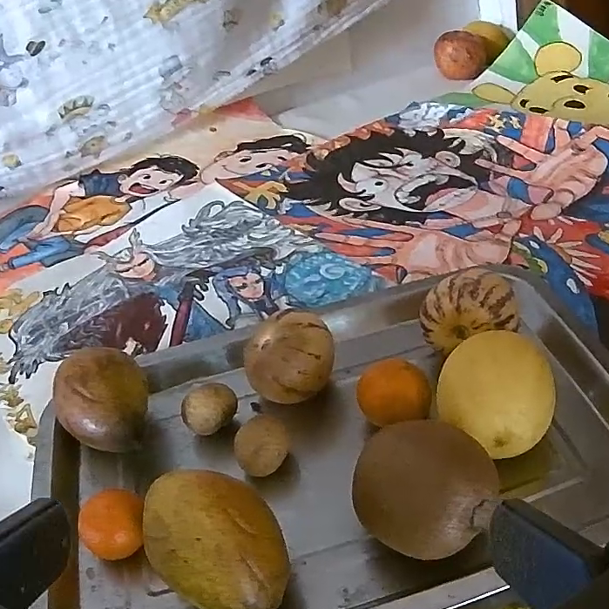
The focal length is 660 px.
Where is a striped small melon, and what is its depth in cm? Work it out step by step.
Pixel: (467, 309)
Opposite edges: (419, 324), (514, 291)
Size in pixels = sqrt((514 - 419)**2 + (324 - 291)**2) = 101 px
Actual size ~ 5.2 cm
Depth = focal length * actual size / size in pixels = 660 * 5.2 / 101 = 34.0 cm
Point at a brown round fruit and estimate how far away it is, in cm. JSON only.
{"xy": [424, 489], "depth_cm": 24.3}
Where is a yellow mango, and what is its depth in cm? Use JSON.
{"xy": [215, 545], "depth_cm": 24.0}
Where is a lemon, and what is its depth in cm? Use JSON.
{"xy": [496, 392], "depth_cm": 26.8}
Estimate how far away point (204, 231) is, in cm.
50.9
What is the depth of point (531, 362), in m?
0.271
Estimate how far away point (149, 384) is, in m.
0.372
